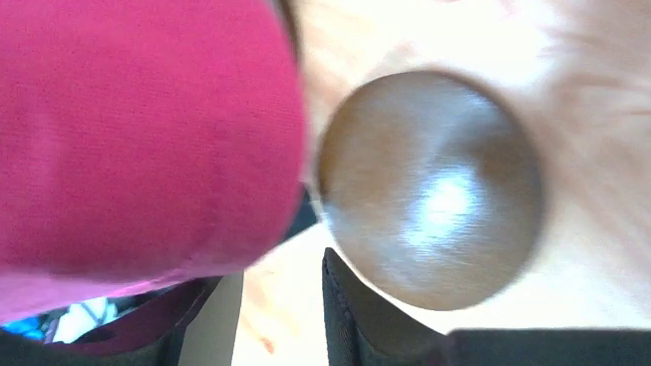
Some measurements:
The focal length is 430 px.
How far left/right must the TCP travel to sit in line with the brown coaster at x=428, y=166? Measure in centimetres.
right: 6.5 centimetres
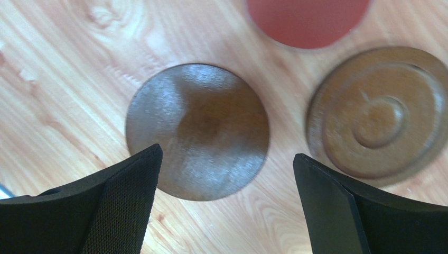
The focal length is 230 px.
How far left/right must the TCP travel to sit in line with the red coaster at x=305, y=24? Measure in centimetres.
right: 5.3 centimetres
